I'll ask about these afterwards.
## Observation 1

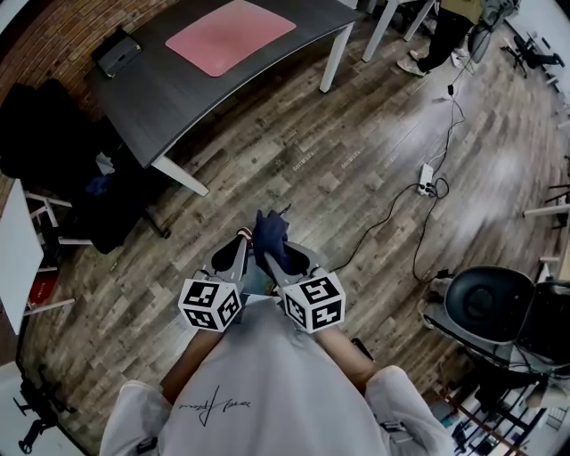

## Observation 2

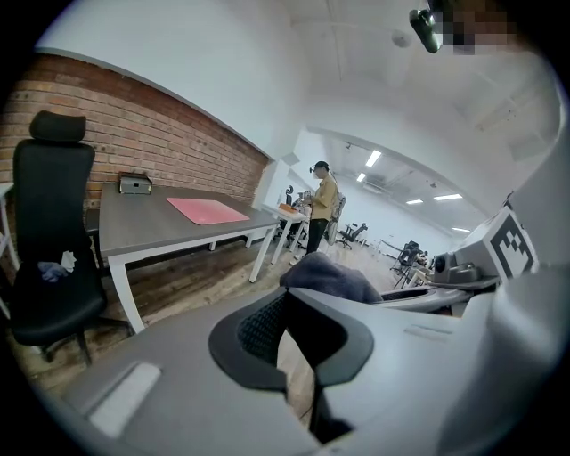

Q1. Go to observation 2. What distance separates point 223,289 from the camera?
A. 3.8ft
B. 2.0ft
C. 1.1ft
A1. A

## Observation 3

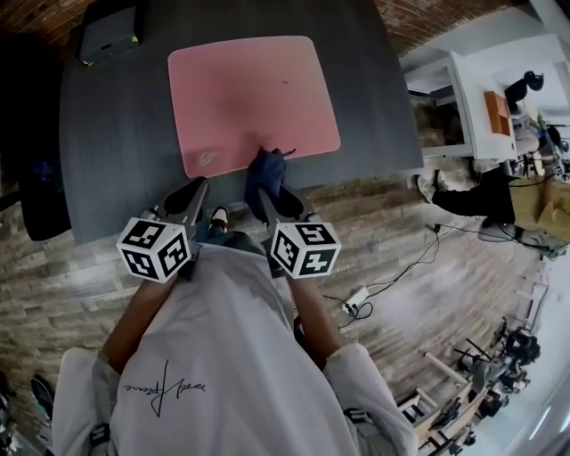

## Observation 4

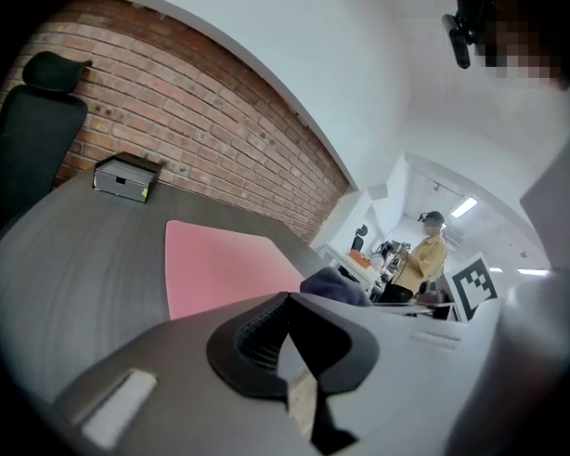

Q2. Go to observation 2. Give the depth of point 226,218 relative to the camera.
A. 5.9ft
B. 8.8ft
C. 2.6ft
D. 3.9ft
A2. C

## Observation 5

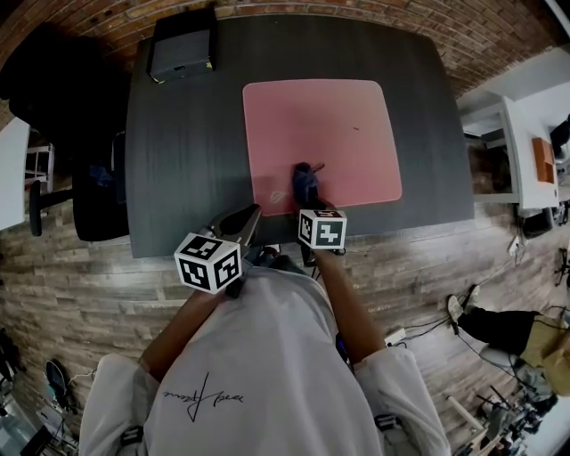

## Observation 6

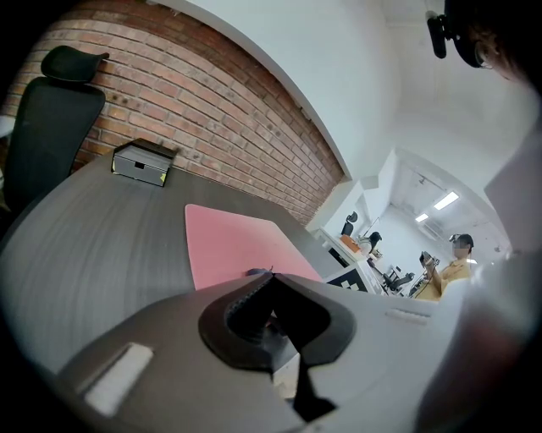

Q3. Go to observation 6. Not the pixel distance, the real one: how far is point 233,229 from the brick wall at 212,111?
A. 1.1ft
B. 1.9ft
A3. B

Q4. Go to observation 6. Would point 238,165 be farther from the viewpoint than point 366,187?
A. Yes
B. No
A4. B

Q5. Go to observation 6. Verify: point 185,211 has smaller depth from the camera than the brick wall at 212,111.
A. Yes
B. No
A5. A

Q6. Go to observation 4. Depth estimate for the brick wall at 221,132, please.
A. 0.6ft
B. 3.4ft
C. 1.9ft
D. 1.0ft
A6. C

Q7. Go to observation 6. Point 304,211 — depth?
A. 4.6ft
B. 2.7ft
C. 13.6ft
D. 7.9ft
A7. A

